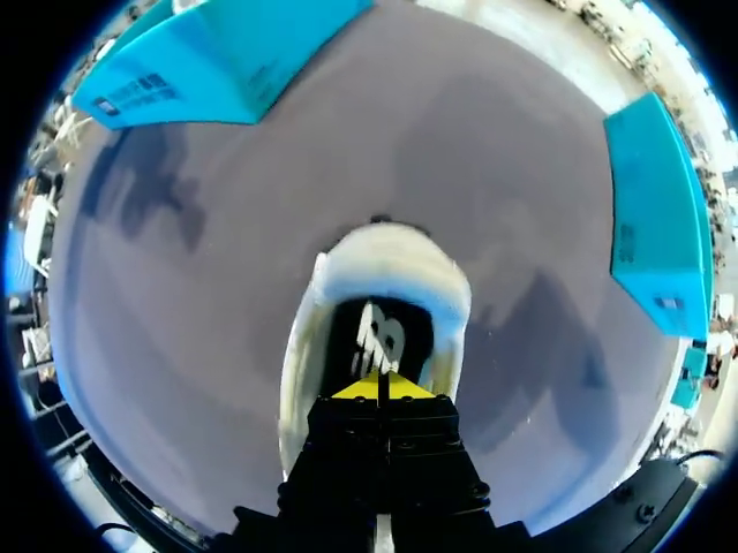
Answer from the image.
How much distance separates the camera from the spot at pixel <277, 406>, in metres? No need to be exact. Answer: 0.16 m
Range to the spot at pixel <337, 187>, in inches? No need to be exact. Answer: 7 in
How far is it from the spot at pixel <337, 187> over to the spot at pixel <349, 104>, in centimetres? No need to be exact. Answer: 9 cm
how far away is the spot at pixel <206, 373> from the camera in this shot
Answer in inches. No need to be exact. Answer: 6 in
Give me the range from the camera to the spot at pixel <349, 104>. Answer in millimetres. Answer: 169 mm
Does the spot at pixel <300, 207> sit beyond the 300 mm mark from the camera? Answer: no
